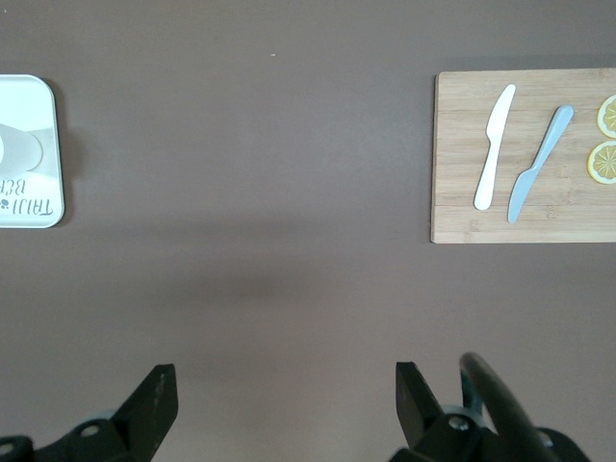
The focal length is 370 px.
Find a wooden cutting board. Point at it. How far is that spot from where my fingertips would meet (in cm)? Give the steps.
Where the fingertips would meet: pixel (285, 368), depth: about 16.4 cm
Wooden cutting board: pixel (568, 207), depth: about 52.7 cm
Ahead = object depth - fingertip depth = 52.7 - 16.4 = 36.3 cm
Right of the fingertips: about 38.0 cm
Down from the fingertips: about -9.6 cm
Total distance = sqrt(ahead^2 + right^2 + down^2) = sqrt(36.3^2 + 38.0^2 + (-9.6)^2) = 53.4 cm
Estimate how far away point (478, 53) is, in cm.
51.1
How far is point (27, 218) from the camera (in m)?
0.561
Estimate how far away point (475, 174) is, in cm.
52.5
